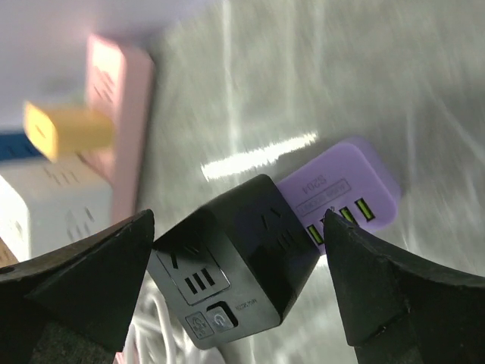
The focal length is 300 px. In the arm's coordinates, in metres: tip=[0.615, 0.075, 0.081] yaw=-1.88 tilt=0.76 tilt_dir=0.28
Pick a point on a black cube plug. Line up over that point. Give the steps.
Black cube plug: at (231, 268)
Going straight down, the gripper lands at: (237, 217)
Error right in the picture ≈ 0.012 m (measured in the arm's xy plane; from this camera angle, the point appears left of the landing spot)
Error up in the picture ≈ -0.011 m
Picture right, in the arm's axes = (cos(yaw), sin(yaw)) = (cos(-1.88), sin(-1.88)) = (-0.304, -0.953)
Picture up, in the arm's axes = (-sin(yaw), cos(yaw)) = (0.953, -0.304)
Move = error right × picture right + error up × picture up = 0.012 × (-0.304, -0.953) + (-0.011) × (0.953, -0.304) = (-0.014, -0.008) m
Target = tip + move = (0.615, 0.075) + (-0.014, -0.008) = (0.601, 0.067) m
Length of the move = √((-0.014)² + (-0.008)²) = 0.016 m
Lined up before the move (within 0.02 m)? 0.016 < 0.02, so yes
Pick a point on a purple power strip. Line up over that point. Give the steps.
Purple power strip: at (347, 181)
Going straight down, the gripper lands at: (237, 217)
Error right in the picture ≈ 0.046 m
Error up in the picture ≈ 0.018 m
Picture right, in the arm's axes = (cos(yaw), sin(yaw)) = (cos(-1.88), sin(-1.88)) = (-0.304, -0.953)
Picture up, in the arm's axes = (-sin(yaw), cos(yaw)) = (0.953, -0.304)
Move = error right × picture right + error up × picture up = 0.046 × (-0.304, -0.953) + 0.018 × (0.953, -0.304) = (0.003, -0.049) m
Target = tip + move = (0.615, 0.075) + (0.003, -0.049) = (0.618, 0.026) m
Length of the move = √(0.003² + (-0.049)²) = 0.049 m
Lined up before the move (within 0.02 m)? 0.049 ≥ 0.02, so no
